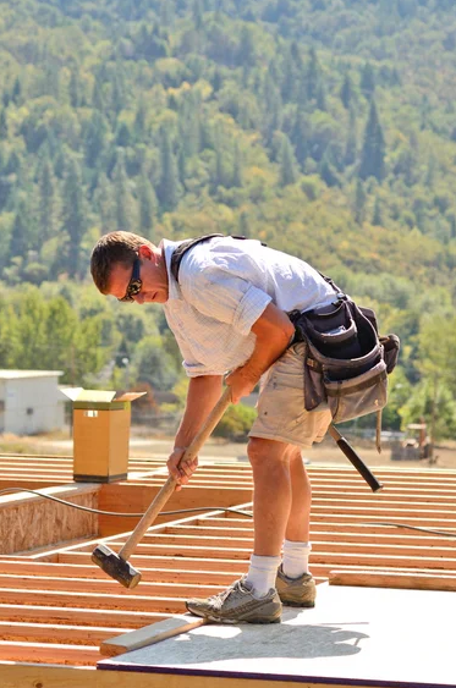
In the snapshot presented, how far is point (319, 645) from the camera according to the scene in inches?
119

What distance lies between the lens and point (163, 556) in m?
4.47

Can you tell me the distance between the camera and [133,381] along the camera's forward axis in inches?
3116

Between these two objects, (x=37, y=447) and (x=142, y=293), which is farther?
(x=37, y=447)

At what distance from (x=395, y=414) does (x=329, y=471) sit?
68524mm

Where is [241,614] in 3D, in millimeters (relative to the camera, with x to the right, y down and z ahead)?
(37, 750, 3311)

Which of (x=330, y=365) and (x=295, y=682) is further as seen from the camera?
(x=330, y=365)

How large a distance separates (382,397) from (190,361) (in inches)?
23.3

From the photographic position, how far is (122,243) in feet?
10.7

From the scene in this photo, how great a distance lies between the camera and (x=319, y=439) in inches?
138

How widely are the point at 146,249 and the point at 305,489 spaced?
2.84 ft

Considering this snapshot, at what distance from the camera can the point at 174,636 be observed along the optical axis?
123 inches

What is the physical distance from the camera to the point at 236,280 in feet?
10.5

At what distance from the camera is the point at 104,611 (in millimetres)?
3399

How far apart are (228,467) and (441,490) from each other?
1398 mm

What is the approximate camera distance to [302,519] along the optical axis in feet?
11.7

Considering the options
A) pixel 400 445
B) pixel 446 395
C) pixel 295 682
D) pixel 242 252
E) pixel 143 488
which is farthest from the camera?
pixel 446 395

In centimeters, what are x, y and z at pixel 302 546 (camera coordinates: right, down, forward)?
(22, 61, 357)

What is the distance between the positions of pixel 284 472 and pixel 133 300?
65 cm

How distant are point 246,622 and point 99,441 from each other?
9.33 feet

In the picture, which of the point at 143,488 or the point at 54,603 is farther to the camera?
the point at 143,488

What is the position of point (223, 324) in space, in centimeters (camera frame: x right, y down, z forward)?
(-1, -6, 336)

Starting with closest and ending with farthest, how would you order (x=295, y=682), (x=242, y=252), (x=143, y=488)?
(x=295, y=682) < (x=242, y=252) < (x=143, y=488)
